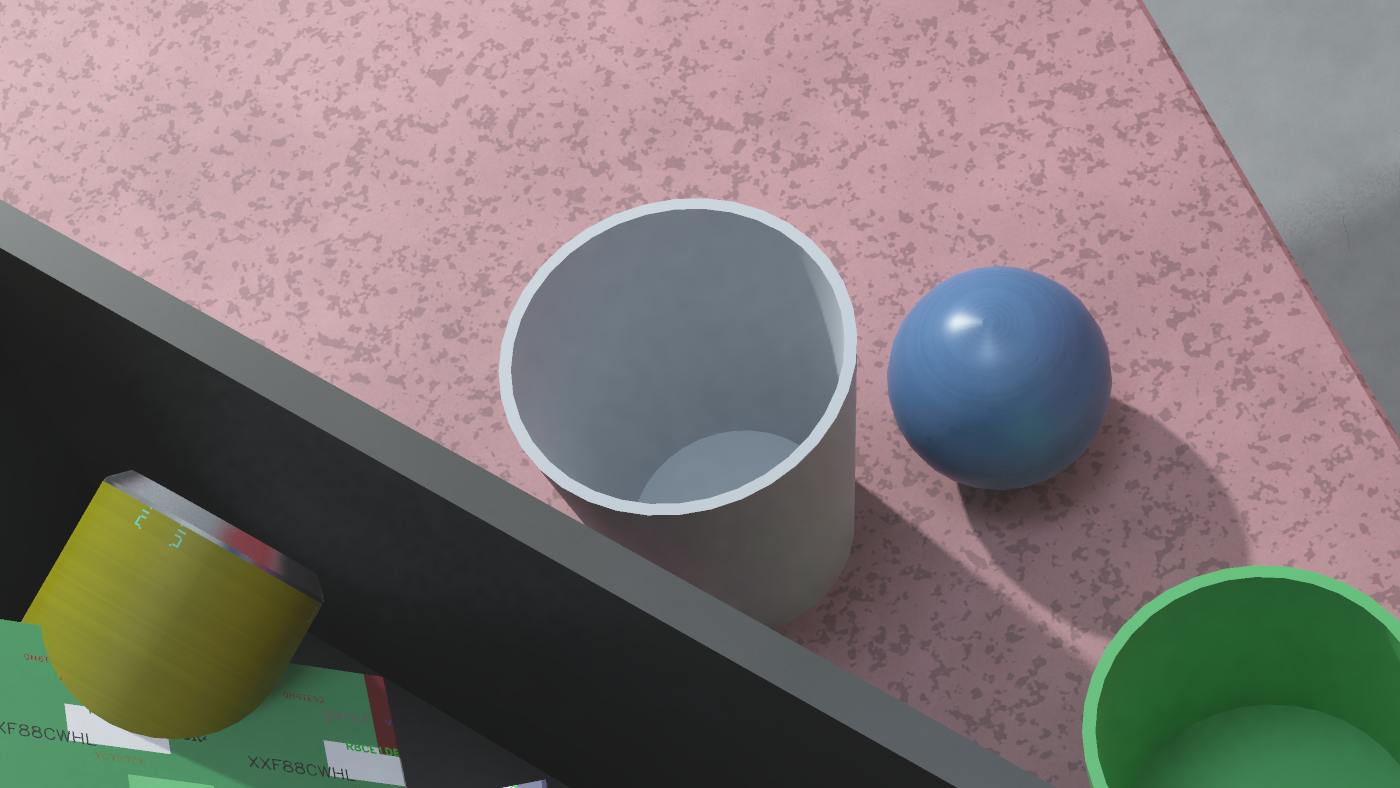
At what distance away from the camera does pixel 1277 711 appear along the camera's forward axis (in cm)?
91.2

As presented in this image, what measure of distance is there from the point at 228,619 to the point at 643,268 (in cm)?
19.2

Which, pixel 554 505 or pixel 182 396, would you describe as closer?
pixel 182 396

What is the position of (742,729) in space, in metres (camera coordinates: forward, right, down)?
(0.796, 0.009, 0.072)

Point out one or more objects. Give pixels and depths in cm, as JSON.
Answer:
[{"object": "cup", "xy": [696, 397], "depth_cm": 96.3}]

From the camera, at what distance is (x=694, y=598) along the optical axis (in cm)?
76.7

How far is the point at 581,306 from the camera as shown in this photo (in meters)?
0.917

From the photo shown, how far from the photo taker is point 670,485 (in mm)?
971

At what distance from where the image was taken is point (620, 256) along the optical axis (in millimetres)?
913

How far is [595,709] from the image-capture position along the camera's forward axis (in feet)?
2.810

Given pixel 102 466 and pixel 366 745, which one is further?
pixel 102 466

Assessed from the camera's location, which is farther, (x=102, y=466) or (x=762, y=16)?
(x=762, y=16)

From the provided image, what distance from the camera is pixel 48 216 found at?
1.051 m

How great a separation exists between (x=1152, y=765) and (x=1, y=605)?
30.0 cm

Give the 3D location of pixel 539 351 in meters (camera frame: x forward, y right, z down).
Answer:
(0.907, -0.039, -0.010)

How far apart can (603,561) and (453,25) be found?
12.65 inches

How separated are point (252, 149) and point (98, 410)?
0.527 feet

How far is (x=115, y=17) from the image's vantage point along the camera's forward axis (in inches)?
42.56
